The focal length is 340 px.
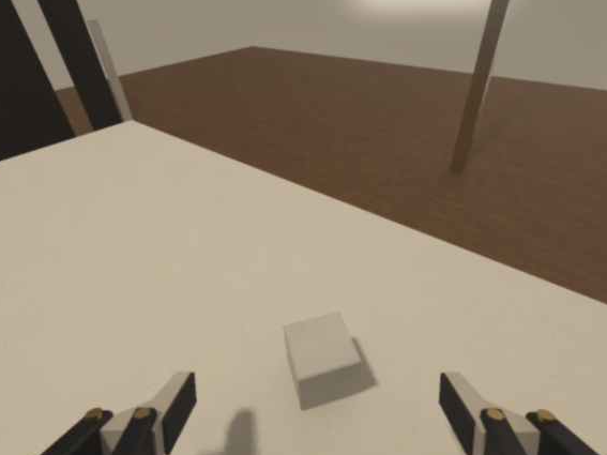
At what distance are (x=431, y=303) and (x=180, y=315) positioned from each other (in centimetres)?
15.7

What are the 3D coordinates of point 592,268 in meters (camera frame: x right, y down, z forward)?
(1.198, 0.168, 1.372)

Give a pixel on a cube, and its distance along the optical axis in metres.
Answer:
[322,360], 0.150 metres

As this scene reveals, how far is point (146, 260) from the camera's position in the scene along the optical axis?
0.253 meters

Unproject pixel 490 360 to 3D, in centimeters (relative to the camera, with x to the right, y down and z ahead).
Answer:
(10.0, 7.1, 17.8)

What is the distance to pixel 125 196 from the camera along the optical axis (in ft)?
1.075

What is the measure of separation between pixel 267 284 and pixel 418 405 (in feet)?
0.376

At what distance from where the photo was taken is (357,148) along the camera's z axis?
238.1 centimetres

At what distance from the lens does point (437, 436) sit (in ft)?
0.492

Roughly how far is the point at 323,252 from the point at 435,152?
89.52 inches

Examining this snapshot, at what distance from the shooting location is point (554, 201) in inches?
69.33

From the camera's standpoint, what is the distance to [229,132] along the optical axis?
2712 mm

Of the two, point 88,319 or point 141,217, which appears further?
point 141,217

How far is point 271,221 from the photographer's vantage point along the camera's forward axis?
0.286 meters

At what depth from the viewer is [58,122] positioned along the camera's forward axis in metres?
0.713

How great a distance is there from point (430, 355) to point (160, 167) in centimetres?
32.8

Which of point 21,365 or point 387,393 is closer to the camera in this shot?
point 387,393

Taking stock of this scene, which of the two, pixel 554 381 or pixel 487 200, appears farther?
pixel 487 200
